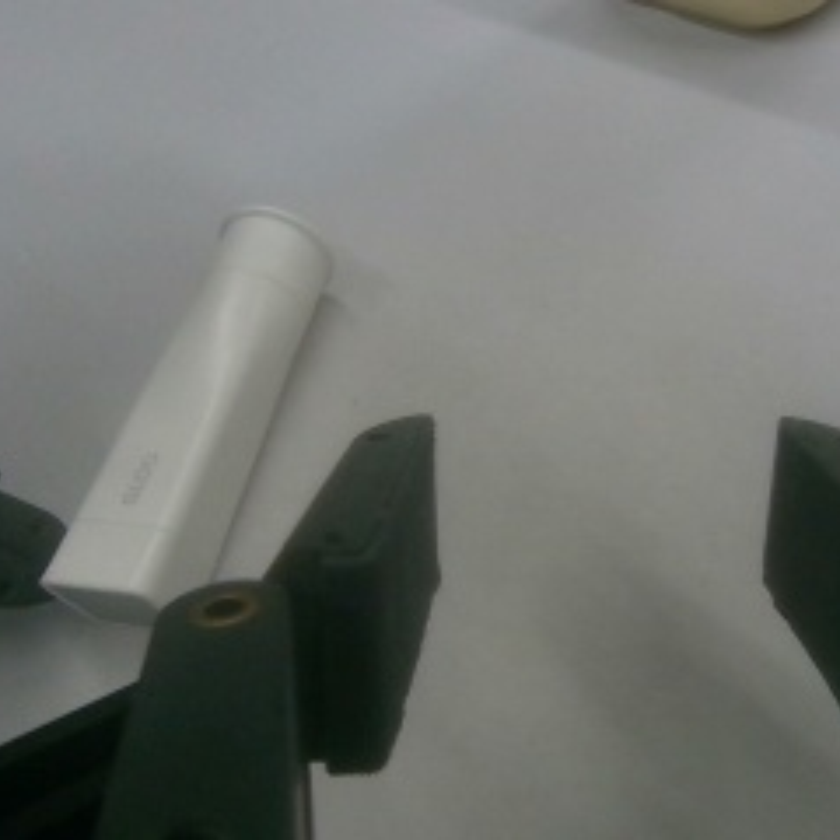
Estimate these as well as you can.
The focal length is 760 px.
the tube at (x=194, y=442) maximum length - 9 centimeters.
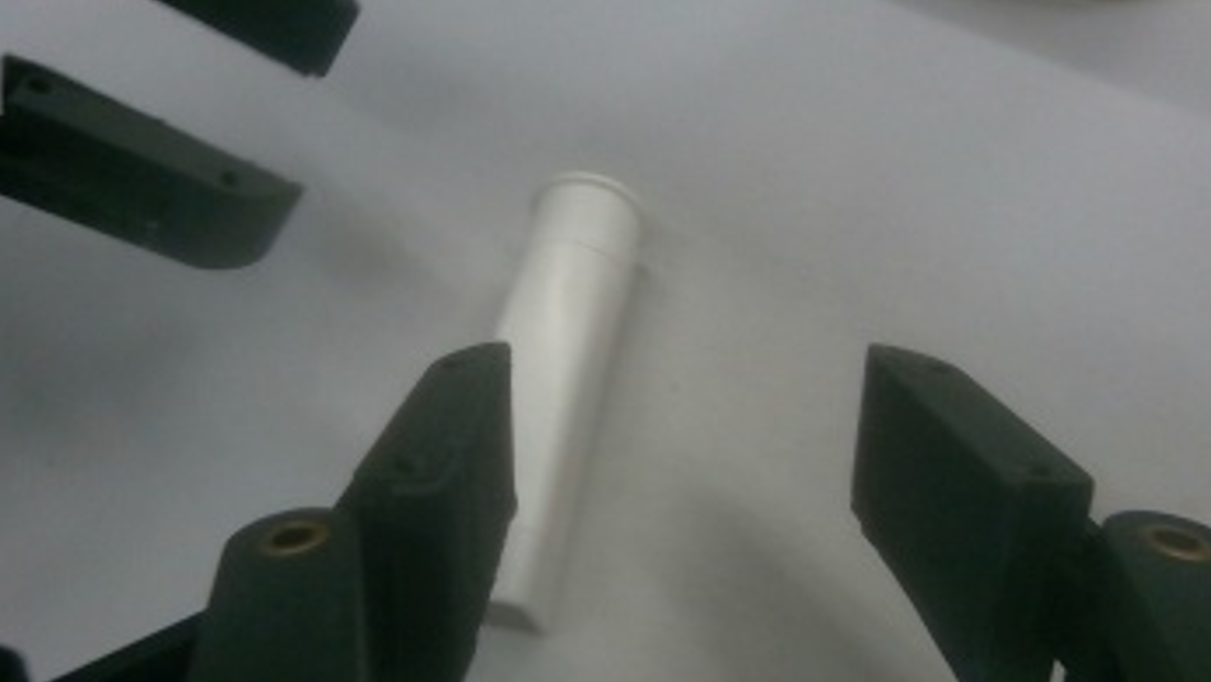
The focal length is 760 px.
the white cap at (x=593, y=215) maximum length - 2 centimeters.
